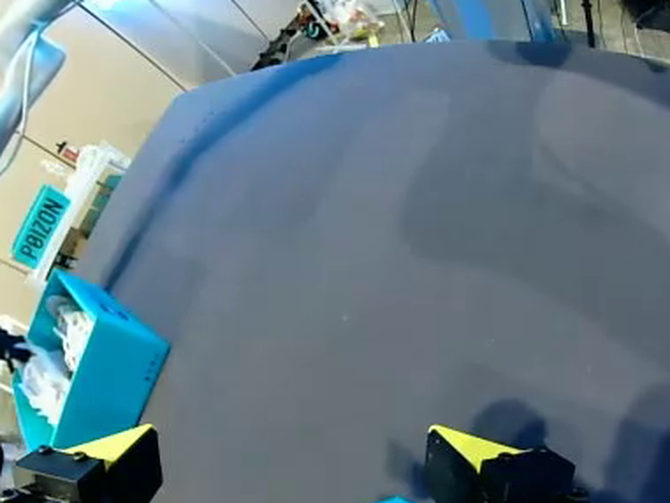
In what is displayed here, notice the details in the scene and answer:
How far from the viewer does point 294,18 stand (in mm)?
2586

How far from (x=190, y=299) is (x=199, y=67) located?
7.053 feet

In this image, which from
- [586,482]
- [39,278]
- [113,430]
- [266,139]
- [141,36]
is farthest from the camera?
[141,36]

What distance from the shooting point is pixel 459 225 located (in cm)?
39.4

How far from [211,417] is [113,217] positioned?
74.2 centimetres

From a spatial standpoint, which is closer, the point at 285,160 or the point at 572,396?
the point at 572,396

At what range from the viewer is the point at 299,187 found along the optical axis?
0.550m

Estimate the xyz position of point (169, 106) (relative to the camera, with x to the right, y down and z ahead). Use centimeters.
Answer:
(-52.8, -49.5, 107.9)

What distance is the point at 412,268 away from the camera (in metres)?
0.399

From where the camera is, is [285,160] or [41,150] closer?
[285,160]

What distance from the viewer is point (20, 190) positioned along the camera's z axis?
164.4cm

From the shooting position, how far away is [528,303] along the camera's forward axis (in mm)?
320

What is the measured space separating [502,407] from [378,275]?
0.196 meters

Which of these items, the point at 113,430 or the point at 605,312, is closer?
the point at 605,312

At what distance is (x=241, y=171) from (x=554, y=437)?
2.025 feet

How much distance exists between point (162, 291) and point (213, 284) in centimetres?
13.9

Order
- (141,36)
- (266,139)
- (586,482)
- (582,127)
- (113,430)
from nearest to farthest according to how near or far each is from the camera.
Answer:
(586,482), (582,127), (113,430), (266,139), (141,36)

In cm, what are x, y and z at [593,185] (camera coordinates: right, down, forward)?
(28.4, -7.9, 33.2)

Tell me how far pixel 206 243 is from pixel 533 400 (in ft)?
1.754

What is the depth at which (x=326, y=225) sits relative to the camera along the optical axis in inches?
19.24

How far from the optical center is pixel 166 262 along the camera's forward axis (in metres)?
0.649

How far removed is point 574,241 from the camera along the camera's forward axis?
0.320 meters

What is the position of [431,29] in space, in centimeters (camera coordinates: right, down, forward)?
(59.8, -132.1, 186.8)
